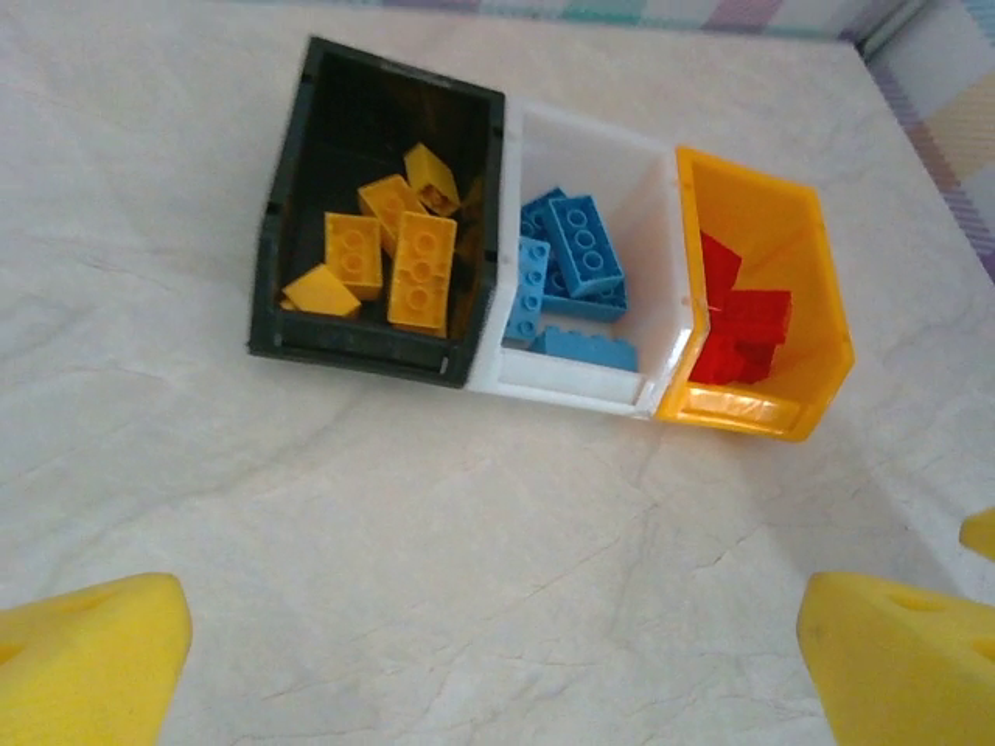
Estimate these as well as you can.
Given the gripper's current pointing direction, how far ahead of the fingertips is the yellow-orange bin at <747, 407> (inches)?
10.9 in

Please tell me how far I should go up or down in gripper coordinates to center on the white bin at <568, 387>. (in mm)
92 mm down

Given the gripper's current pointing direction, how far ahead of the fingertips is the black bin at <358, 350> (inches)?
9.2 in

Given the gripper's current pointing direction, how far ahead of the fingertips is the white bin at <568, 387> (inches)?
9.9 in

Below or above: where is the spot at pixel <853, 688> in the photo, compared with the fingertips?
below

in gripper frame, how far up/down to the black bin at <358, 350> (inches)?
2.4 in down

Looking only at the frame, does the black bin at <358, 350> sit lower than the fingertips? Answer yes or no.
no

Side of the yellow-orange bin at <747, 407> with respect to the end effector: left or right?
right

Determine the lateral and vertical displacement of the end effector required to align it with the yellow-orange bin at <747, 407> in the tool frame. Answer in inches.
6.6 in right, 4.7 in down

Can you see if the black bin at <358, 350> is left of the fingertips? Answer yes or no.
yes

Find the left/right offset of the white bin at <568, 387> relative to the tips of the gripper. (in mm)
46 mm right

